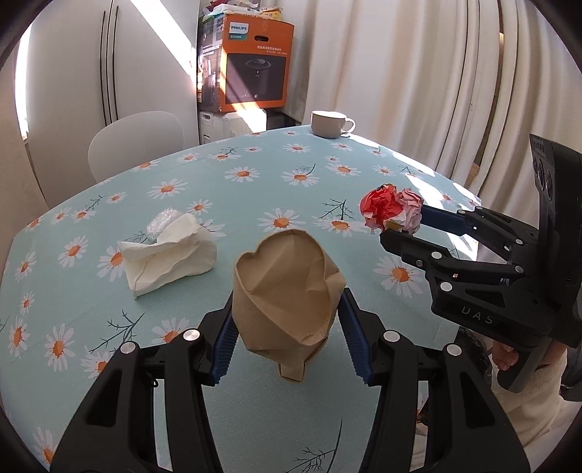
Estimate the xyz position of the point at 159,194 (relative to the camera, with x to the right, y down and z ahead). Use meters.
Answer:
(-0.209, -0.067, 0.310)

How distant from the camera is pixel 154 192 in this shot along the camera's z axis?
1.030 feet

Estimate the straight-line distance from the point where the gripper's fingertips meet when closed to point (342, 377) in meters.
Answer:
0.084

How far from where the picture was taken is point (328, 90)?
0.975m

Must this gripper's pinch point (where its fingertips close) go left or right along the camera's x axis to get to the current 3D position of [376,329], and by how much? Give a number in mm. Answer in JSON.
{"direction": "right", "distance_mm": 34}

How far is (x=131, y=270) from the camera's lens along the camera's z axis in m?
0.169

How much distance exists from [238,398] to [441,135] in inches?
37.42

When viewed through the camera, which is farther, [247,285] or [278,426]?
[278,426]

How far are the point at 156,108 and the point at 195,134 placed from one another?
0.308 m

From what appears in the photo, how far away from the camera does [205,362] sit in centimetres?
6.5

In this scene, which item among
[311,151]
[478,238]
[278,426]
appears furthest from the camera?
[311,151]

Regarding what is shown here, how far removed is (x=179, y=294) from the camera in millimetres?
186

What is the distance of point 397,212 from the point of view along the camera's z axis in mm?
148

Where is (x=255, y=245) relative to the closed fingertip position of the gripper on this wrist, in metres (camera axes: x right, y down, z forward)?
(-0.038, -0.026, 0.114)

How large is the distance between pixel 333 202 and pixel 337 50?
1.024 m

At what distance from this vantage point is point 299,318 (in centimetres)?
8.8

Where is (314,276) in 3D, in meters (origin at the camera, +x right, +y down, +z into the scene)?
(0.010, 0.017, 0.094)

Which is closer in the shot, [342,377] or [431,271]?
[431,271]

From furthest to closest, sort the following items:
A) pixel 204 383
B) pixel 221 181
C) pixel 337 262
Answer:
pixel 221 181 → pixel 337 262 → pixel 204 383

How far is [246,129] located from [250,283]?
1.137 meters

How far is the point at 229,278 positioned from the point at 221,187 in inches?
7.08

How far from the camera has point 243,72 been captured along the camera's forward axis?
0.856 meters

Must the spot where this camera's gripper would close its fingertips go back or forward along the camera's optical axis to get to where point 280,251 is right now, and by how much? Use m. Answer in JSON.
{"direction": "back", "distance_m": 0.037}

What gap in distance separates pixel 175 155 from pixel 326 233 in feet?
1.268

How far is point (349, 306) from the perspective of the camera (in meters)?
0.096

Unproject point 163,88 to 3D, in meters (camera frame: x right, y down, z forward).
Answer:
(-0.655, -0.766, 0.825)

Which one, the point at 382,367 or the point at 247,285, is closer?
the point at 382,367
